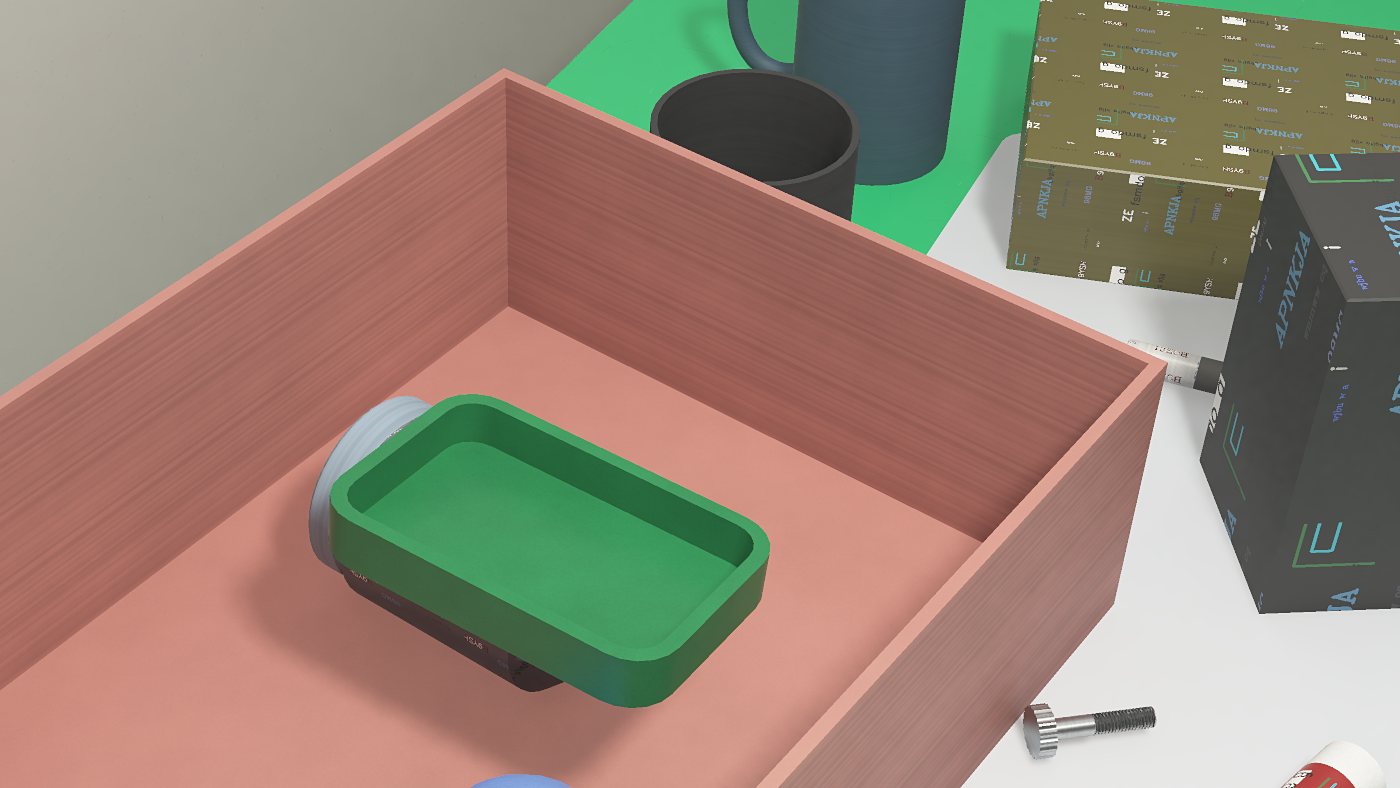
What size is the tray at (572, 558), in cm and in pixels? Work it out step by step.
Real span ≈ 13.7 cm
Endpoints: (367, 455), (727, 636)
Span in pixels = sqrt((727 - 367)^2 + (636 - 455)^2) = 403 px
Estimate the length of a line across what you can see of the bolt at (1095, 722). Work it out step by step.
Real span ≈ 4.9 cm
Endpoints: (1024, 733), (1155, 714)
Span in pixels = sqrt((1155 - 1024)^2 + (733 - 714)^2) = 132 px
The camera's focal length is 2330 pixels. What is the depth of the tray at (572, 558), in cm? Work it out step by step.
Depth = focal length * real span / span in pixels = 2330 * 13.7 / 403 = 79.2 cm
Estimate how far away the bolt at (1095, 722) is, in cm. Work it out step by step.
Depth = focal length * real span / span in pixels = 2330 * 4.9 / 132 = 86.5 cm
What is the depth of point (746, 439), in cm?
95.4
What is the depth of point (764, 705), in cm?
84.3
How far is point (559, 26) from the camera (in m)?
1.681
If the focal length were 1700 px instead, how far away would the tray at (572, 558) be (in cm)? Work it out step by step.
Depth = focal length * real span / span in pixels = 1700 * 13.7 / 403 = 57.8 cm
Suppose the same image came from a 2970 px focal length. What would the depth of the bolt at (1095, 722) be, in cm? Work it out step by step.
Depth = focal length * real span / span in pixels = 2970 * 4.9 / 132 = 110.3 cm
